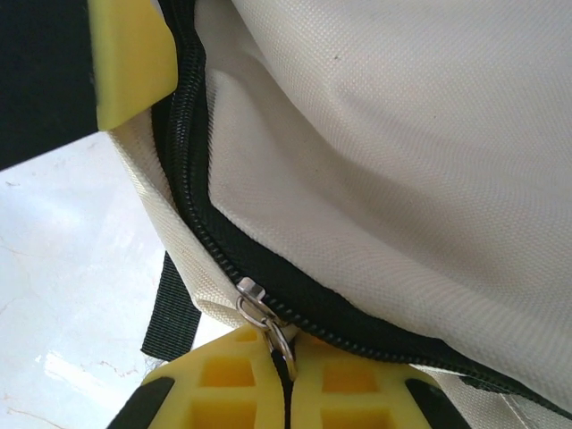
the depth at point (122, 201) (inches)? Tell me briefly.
It's 6.9in away.
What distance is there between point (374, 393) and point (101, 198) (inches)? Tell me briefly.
Somewhere around 6.5in.
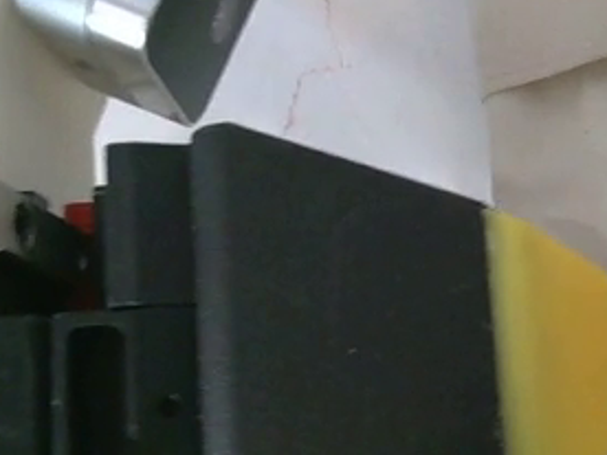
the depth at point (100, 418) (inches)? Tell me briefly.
It's 4.3in away.
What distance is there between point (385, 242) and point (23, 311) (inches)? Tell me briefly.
Somewhere around 2.2in.
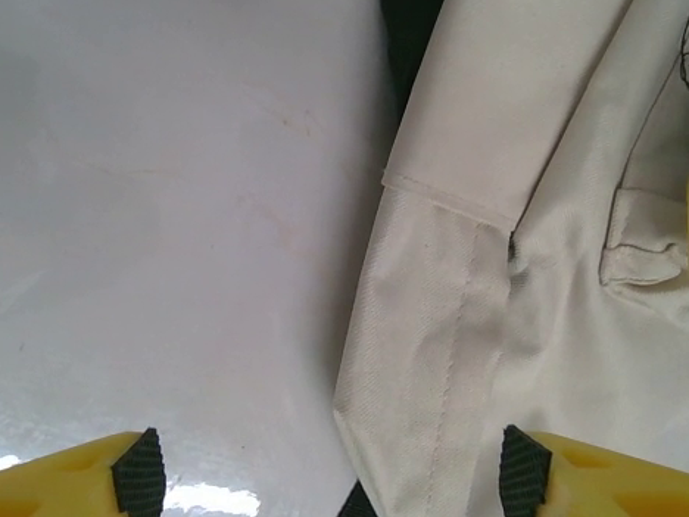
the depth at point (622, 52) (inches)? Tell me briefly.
It's 7.3in away.
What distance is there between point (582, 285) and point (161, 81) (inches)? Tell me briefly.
Somewhere around 6.1in.
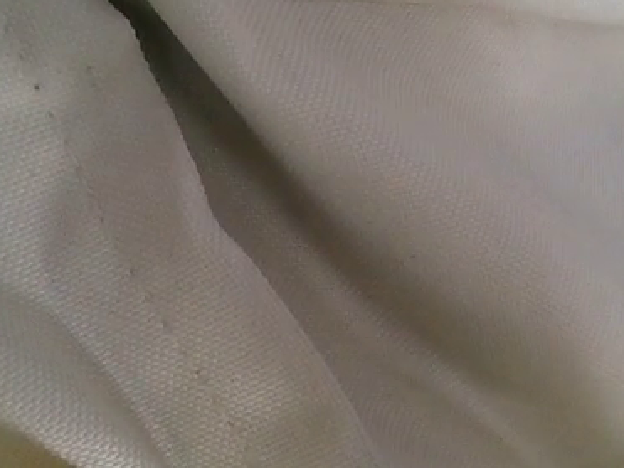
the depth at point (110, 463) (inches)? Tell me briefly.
It's 3.4in away.
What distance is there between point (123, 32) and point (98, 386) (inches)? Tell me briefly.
Somewhere around 2.1in.
